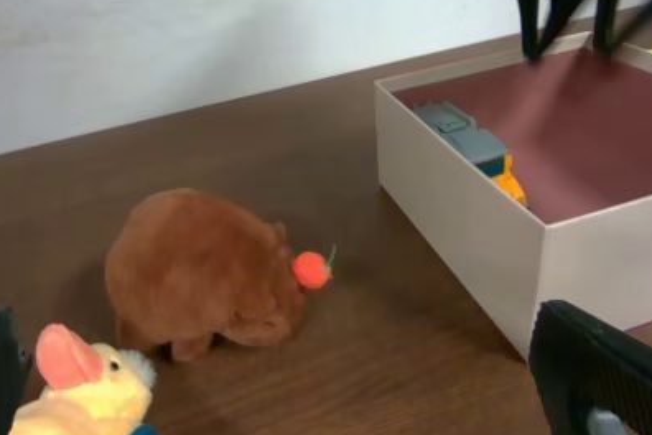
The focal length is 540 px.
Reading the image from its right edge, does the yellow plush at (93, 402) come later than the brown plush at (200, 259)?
yes
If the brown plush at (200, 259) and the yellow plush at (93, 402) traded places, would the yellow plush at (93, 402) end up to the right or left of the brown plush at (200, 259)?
right
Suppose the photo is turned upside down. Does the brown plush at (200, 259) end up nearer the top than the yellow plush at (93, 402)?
no
